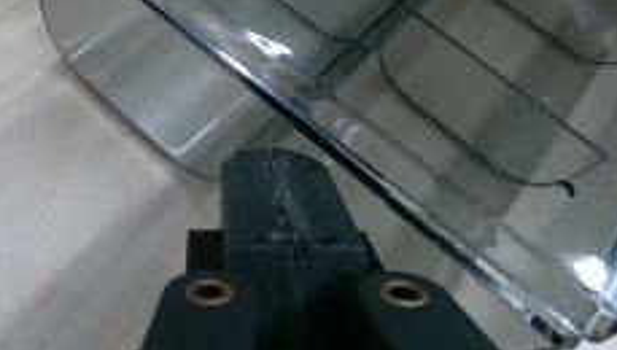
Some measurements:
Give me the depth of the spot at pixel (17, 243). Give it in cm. About 11.9 cm.
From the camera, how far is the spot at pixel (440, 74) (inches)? The spot at pixel (440, 74) sits about 6.9 in away.
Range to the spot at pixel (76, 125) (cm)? About 13.6 cm.
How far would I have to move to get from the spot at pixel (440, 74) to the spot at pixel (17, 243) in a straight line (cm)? It's about 12.4 cm.
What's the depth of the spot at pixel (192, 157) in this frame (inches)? Approximately 5.4 in.
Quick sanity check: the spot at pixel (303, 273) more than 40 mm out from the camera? yep
